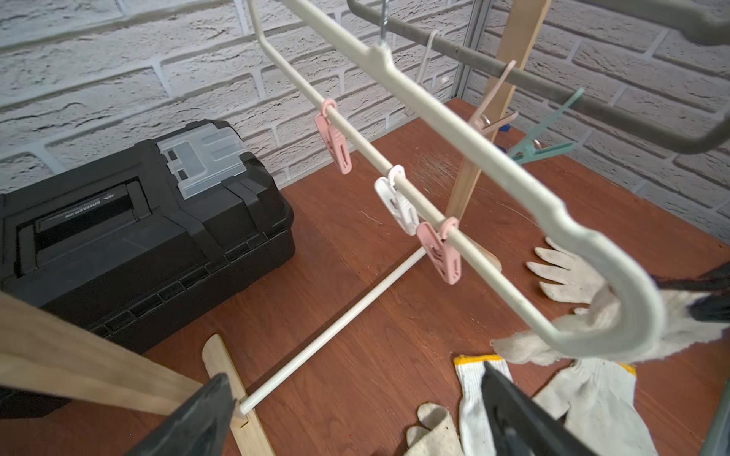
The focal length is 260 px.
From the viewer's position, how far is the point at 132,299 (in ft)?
1.003

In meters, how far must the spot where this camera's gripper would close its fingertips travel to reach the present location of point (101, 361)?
0.143

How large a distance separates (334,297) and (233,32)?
414mm

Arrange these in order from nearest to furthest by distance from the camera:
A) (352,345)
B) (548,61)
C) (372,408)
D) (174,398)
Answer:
(174,398)
(372,408)
(352,345)
(548,61)

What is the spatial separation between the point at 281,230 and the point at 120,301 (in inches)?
7.81

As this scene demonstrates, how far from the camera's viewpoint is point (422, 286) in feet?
1.435

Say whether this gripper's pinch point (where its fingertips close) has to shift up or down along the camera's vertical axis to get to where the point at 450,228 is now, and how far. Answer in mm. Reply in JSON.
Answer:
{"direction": "up", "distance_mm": 54}

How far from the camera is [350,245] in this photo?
48.4cm

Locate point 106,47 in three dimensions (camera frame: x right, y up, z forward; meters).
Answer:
(-0.314, 0.219, 0.318)

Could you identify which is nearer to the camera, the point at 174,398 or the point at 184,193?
the point at 174,398

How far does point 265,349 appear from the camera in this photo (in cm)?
38.4

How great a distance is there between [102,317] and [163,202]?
140mm

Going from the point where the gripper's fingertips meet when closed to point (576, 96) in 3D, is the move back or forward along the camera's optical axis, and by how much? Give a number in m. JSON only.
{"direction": "forward", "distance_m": 0.093}

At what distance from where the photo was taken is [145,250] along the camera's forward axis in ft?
0.931

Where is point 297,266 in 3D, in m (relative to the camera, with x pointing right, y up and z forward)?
(-0.111, -0.053, 0.460)

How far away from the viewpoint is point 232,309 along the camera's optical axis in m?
0.417

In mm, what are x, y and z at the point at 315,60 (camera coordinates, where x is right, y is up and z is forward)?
(-83, 311, 485)

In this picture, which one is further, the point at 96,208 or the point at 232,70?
the point at 232,70

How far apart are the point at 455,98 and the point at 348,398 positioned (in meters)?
0.797

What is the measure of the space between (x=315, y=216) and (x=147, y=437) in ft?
1.554

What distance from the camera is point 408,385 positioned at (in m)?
0.356

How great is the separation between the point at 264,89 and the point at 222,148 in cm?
16.8

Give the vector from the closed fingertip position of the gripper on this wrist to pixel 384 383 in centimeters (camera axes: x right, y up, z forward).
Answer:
(3.4, -14.3, 26.2)

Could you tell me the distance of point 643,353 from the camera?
0.088 m

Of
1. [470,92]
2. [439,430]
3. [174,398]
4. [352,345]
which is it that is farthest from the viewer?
[470,92]

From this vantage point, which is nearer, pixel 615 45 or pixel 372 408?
pixel 372 408

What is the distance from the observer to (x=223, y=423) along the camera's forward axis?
0.086m
